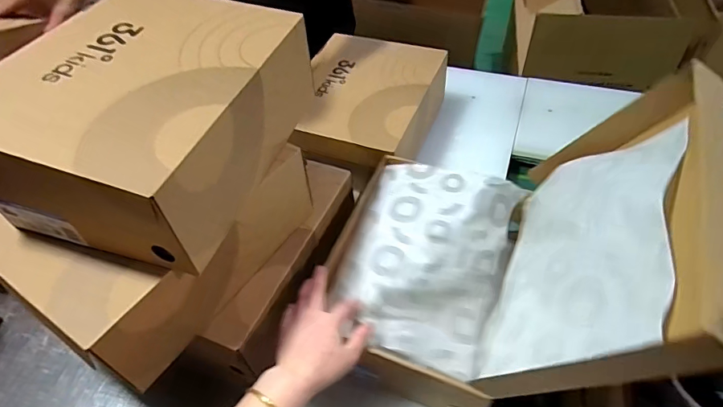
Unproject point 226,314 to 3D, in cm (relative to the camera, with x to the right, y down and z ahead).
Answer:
(-16.5, 13.7, 56.7)

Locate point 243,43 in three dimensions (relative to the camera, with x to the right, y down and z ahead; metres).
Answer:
(-0.133, -0.179, 0.517)

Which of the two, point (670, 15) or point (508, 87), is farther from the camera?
point (670, 15)

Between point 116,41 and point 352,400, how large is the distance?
508mm

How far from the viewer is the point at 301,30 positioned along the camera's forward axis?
1.822 ft

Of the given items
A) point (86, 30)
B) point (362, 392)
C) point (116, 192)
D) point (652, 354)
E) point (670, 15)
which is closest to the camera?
point (652, 354)

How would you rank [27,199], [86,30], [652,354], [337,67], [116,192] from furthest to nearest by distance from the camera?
[337,67], [86,30], [27,199], [116,192], [652,354]

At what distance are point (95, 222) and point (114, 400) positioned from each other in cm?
32.3

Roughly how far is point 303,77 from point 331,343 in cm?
32.9

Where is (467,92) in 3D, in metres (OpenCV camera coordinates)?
(0.229, -0.239, 0.998)

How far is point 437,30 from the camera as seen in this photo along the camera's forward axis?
1.658 m

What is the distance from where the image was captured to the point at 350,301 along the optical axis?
0.582 meters

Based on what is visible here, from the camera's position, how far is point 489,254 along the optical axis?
2.158 ft

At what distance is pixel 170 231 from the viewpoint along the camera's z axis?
408mm

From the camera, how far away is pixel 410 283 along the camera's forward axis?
0.602 meters

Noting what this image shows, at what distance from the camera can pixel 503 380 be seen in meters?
0.451

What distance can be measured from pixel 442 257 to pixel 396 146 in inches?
8.31

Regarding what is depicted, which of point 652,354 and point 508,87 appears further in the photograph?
point 508,87

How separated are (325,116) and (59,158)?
45.8cm

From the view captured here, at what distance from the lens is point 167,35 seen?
1.713ft

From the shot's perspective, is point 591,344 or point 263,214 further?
point 263,214

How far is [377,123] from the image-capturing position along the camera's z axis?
30.68 inches

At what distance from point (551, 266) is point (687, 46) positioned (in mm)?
1400
